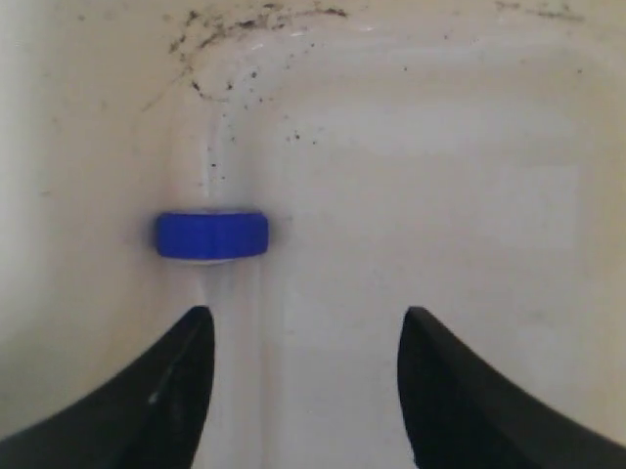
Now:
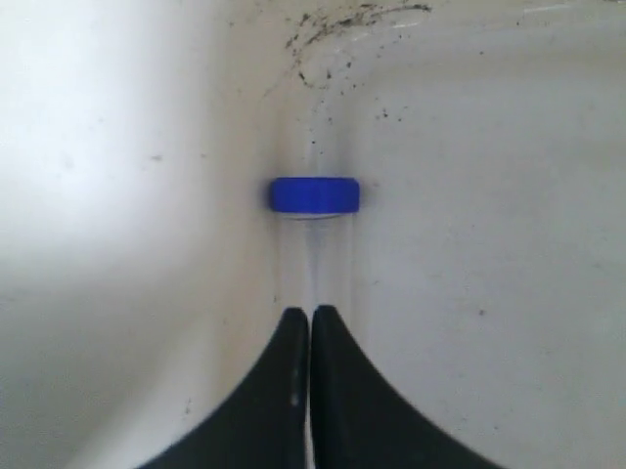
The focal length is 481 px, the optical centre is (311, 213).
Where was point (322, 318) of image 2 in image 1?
on the gripper
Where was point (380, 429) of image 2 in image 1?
on the gripper
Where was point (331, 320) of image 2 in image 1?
on the gripper
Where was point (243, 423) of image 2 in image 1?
on the gripper
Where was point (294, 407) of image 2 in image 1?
on the gripper
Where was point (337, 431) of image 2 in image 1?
on the gripper
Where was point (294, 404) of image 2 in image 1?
on the gripper
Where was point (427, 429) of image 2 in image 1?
on the gripper
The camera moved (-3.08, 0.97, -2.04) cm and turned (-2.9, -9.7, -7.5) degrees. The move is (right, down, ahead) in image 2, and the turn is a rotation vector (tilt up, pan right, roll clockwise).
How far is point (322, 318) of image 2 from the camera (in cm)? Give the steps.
Match in image 1: it moves with the camera, so can't triangulate
Estimated depth ≈ 10.9 cm
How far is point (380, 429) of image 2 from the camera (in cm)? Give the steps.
Match in image 1: it moves with the camera, so can't triangulate
Estimated depth ≈ 6.9 cm
